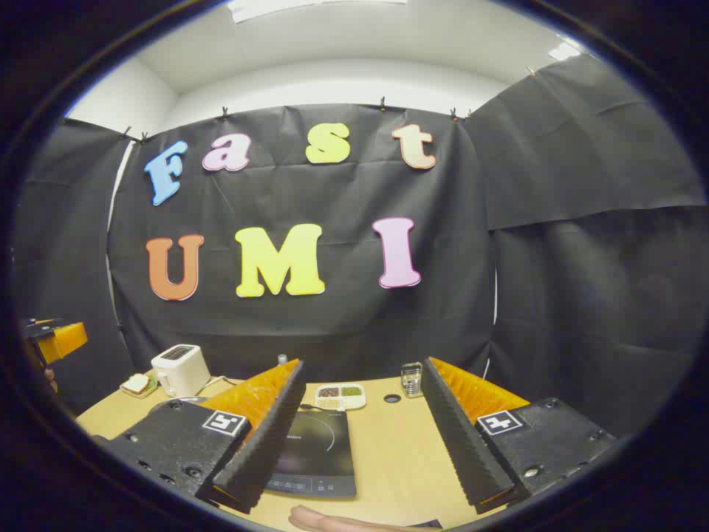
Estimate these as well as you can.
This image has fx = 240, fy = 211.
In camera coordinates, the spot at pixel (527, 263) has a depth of 0.71 m.
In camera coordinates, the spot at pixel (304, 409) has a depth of 0.57 m.
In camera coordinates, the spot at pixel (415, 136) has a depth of 0.97 m.
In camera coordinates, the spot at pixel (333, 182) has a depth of 0.95 m.
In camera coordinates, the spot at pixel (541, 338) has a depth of 0.61 m.
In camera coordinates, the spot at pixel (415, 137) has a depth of 0.97 m.
